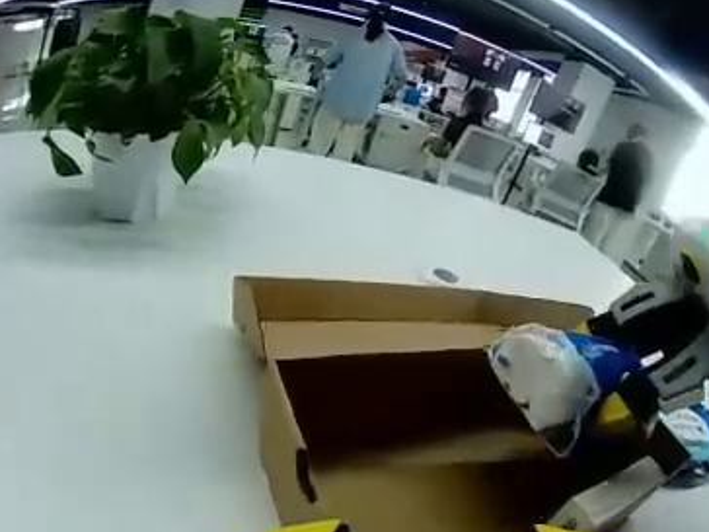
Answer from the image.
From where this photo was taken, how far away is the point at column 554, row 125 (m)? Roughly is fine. 3.2 meters
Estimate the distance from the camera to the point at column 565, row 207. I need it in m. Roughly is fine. 3.0 meters
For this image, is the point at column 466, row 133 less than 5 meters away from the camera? yes
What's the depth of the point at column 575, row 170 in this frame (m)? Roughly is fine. 2.8 meters
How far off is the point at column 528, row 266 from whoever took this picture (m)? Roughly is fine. 0.8 meters
